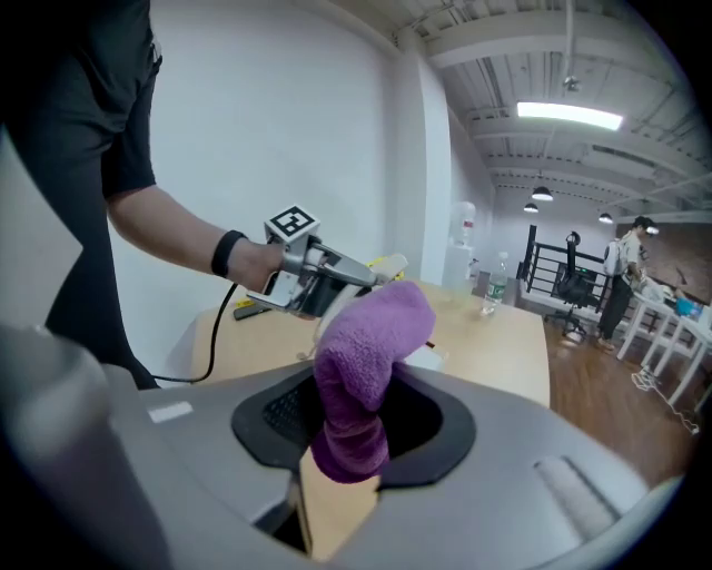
- greater camera distance (the spot at pixel (241,179), the bunched cloth): the spot at pixel (241,179)
- sensor-to-spot at pixel (468,169) distance: 2566 mm
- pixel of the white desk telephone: not in view
